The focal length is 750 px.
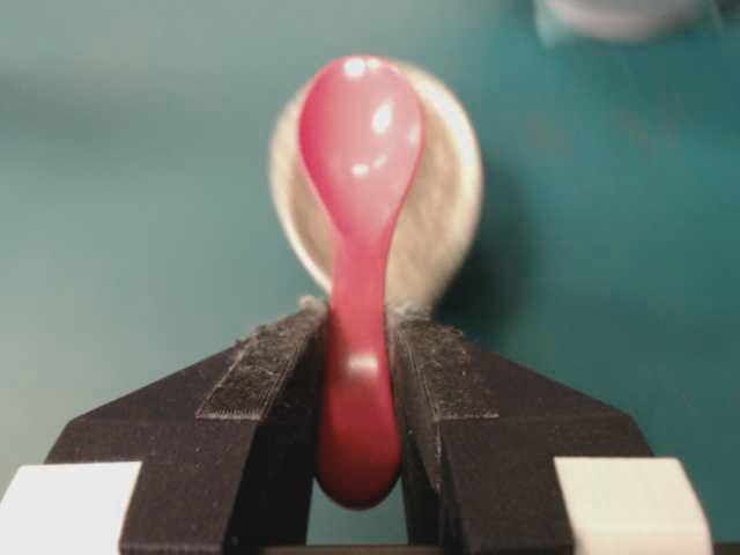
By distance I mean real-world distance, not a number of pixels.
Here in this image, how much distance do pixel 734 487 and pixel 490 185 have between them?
0.12 m

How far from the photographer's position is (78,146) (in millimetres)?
302

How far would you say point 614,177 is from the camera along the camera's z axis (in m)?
0.25

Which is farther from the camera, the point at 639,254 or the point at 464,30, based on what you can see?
the point at 464,30

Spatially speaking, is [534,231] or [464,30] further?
[464,30]

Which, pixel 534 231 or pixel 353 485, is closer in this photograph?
pixel 353 485

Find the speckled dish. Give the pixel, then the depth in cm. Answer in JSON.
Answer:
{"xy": [446, 219], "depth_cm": 21.9}

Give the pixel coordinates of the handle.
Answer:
[357,382]

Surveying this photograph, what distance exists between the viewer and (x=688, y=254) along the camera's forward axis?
0.23 meters

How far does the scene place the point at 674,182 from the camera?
0.810 ft

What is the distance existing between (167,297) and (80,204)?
0.06 metres

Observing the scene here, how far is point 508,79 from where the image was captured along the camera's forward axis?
0.28 meters

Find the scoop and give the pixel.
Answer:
[360,128]

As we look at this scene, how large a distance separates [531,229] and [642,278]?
0.124 ft

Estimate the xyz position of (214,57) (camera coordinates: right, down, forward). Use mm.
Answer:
(-64, -98, 318)

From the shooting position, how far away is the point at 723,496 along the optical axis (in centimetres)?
18.8

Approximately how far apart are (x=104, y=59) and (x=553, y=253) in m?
0.22

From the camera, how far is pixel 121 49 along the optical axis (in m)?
0.33

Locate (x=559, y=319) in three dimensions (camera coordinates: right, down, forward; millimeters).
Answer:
(58, 9, 225)

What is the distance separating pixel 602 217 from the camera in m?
0.24
